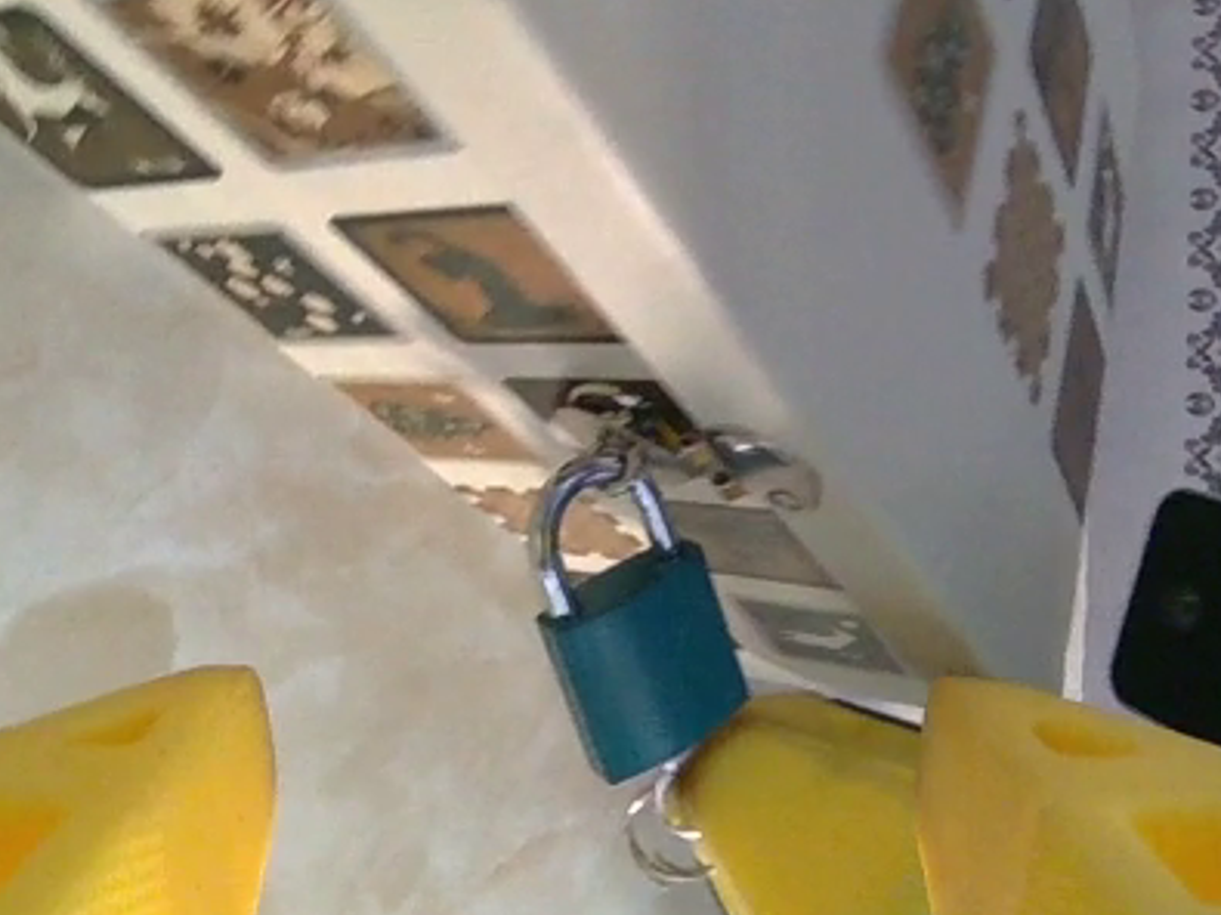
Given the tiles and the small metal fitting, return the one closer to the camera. The tiles.
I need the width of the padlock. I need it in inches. 1 in.
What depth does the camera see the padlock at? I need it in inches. 6 in.
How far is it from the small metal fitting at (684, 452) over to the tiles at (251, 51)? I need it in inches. 3 in.
